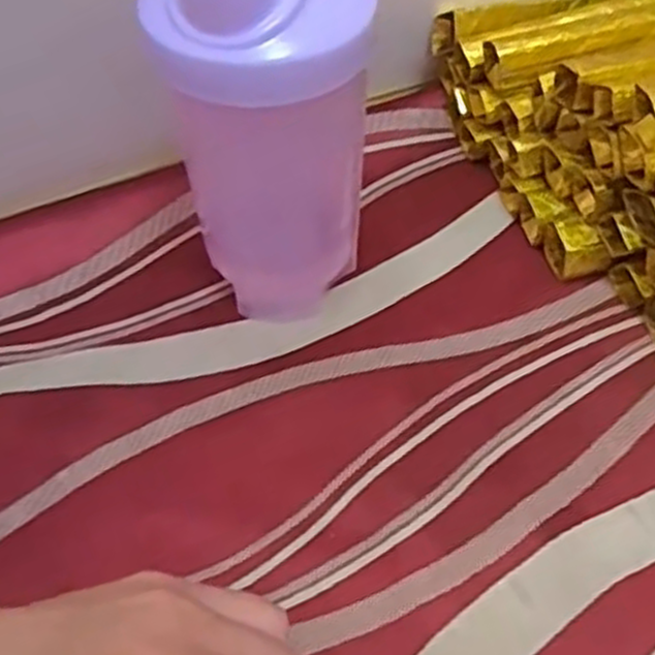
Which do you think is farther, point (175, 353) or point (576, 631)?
point (175, 353)

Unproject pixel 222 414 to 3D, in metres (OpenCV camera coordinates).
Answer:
(-0.046, 0.038, 0.360)

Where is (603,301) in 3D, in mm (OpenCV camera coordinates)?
(134, -13, 389)

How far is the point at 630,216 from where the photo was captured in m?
0.369

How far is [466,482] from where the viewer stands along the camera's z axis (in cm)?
33.5

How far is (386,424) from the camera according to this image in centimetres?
35.2

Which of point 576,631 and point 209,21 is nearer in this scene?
point 209,21

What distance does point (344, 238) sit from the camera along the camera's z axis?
14.62 inches

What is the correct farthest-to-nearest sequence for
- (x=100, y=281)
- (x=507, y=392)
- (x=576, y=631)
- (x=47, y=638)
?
(x=100, y=281) > (x=507, y=392) > (x=576, y=631) > (x=47, y=638)

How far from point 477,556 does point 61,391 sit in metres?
0.194

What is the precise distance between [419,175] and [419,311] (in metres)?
0.099

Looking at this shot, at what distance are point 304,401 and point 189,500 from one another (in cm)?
6.5

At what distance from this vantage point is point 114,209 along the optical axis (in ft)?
1.395

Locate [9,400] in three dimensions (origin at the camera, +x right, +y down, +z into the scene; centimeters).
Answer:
(-14.1, 3.2, 36.7)

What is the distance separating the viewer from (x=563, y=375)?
0.365 metres

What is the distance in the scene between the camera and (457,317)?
385 millimetres

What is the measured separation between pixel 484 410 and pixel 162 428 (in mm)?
140

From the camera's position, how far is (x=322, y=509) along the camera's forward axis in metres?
0.328

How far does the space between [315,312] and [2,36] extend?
0.245 m

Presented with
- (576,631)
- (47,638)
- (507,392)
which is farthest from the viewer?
(507,392)

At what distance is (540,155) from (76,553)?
281 mm

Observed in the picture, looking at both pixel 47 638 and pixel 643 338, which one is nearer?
pixel 47 638

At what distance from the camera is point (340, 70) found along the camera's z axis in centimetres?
28.0
